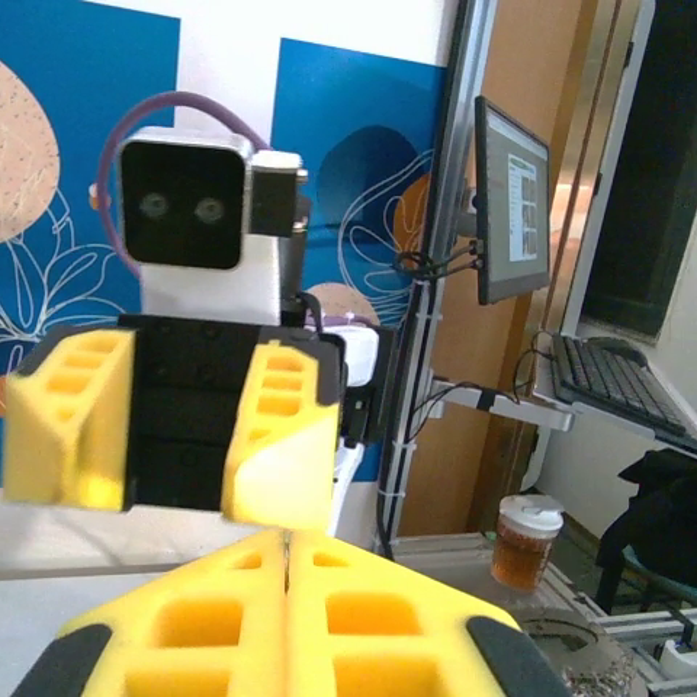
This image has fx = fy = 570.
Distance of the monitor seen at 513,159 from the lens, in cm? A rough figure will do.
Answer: Depth: 72 cm.
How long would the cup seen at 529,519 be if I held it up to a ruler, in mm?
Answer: I'd say 148 mm.
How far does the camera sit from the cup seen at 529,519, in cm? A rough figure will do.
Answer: 85 cm or so.
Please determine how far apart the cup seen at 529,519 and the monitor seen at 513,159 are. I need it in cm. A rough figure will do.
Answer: About 52 cm, straight-line.
